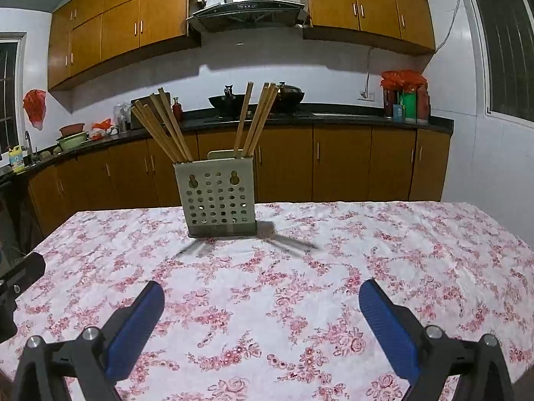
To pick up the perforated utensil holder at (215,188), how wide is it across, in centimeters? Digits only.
12.6
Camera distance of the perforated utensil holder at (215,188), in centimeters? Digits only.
38.1
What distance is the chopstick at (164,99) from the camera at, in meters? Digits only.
0.284
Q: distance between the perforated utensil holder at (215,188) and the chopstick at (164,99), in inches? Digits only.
6.5
